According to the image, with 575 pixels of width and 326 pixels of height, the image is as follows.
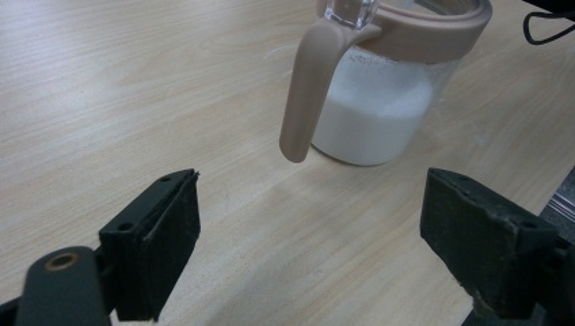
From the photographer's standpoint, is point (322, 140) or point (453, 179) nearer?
point (453, 179)

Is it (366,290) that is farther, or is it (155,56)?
(155,56)

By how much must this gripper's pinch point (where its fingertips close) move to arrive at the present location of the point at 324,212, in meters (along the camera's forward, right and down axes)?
(0.053, 0.011, 0.020)

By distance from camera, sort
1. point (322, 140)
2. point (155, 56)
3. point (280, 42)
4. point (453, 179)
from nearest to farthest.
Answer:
point (453, 179) → point (322, 140) → point (155, 56) → point (280, 42)

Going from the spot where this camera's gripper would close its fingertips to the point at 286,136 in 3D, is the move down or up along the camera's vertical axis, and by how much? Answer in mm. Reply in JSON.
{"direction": "up", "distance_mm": 21}

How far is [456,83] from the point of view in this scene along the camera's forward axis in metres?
0.264

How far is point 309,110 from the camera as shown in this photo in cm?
13.1

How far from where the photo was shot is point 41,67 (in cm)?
21.3

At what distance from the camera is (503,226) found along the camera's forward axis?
66 mm

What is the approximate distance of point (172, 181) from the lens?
85 millimetres

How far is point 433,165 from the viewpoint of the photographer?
199 mm

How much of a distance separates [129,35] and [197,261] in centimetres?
21.2

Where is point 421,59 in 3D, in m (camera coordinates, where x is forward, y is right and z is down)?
(0.126, 0.057, -0.045)

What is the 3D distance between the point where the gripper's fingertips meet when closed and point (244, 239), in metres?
0.059

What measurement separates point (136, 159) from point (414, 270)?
16.7 centimetres

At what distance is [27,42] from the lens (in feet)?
0.748

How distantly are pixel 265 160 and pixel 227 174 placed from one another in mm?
25

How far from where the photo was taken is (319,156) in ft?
0.629

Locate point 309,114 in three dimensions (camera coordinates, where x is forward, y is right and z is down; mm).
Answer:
(133, 10, -22)

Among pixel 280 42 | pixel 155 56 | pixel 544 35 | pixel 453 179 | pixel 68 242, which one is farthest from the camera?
pixel 544 35

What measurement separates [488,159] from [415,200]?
7.6 centimetres

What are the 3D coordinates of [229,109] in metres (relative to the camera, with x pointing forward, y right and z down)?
(0.209, -0.041, -0.038)

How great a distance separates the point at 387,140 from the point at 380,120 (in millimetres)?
18

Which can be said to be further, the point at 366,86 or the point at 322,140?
the point at 322,140

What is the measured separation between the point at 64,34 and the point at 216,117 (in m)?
0.158

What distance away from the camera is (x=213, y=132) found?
19.4 cm

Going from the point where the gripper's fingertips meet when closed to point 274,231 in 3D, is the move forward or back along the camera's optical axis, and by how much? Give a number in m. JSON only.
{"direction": "forward", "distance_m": 0.043}
